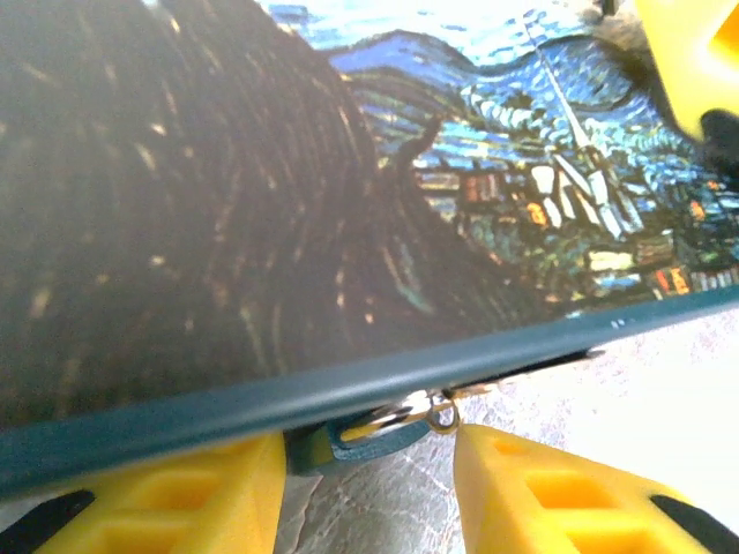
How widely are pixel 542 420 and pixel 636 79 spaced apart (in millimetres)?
98

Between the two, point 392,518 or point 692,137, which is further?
point 392,518

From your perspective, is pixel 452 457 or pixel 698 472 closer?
pixel 452 457

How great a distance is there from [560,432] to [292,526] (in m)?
0.085

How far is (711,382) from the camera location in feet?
0.590

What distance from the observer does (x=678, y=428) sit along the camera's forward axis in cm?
16.0

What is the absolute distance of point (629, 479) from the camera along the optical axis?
0.068 meters

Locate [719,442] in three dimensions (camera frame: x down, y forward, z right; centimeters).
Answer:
(6.1, 16.8, 13.3)

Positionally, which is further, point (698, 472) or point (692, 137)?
point (698, 472)

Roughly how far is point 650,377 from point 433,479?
0.103 meters

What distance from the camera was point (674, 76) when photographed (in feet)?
0.224

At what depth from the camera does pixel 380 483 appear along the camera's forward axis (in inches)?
4.19

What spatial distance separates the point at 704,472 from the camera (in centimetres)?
15.7

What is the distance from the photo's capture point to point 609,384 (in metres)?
0.153

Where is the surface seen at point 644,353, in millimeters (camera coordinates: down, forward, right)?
(28, 168, 105)

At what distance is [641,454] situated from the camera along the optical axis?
5.81 inches

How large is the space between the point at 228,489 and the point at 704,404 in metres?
0.186
